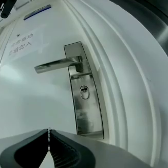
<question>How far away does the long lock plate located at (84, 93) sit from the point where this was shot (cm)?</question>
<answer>In this image, the depth of the long lock plate located at (84, 93) is roughly 21.4 centimetres.</answer>
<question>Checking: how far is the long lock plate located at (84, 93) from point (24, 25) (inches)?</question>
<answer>Going straight from the long lock plate located at (84, 93) to point (24, 25) covers 27.5 inches.</answer>
